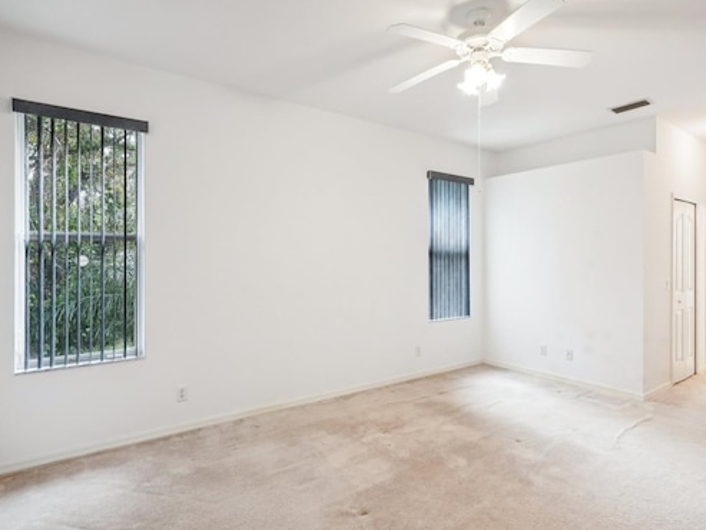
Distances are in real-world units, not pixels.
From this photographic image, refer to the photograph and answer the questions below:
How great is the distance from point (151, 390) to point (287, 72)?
271cm

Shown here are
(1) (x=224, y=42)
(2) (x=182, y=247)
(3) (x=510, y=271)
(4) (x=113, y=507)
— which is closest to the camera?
(4) (x=113, y=507)

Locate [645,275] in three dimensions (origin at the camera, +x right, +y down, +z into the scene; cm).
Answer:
(292, 11, 416)

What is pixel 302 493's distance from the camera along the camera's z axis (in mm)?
2573

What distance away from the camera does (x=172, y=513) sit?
2403mm

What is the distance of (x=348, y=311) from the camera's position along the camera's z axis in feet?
15.0

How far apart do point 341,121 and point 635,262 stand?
3.32 metres

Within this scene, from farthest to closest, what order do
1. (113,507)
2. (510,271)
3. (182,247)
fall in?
(510,271), (182,247), (113,507)

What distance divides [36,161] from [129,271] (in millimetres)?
932

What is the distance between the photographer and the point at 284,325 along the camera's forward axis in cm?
414

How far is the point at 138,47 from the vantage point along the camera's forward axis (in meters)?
3.18

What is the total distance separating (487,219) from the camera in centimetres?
577

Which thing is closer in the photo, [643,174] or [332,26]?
[332,26]

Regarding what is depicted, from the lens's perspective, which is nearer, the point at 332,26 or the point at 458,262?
the point at 332,26

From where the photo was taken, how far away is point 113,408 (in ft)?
10.9

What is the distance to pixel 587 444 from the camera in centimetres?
311

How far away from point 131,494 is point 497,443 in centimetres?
245

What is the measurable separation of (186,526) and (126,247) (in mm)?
2041

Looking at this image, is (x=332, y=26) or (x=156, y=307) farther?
(x=156, y=307)

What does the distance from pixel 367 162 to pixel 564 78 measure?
206 centimetres

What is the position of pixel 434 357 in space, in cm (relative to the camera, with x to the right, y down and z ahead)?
(101, 113, 525)

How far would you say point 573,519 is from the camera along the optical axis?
220 centimetres

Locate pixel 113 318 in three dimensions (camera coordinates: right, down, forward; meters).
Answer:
(-1.78, 0.40, 3.36)
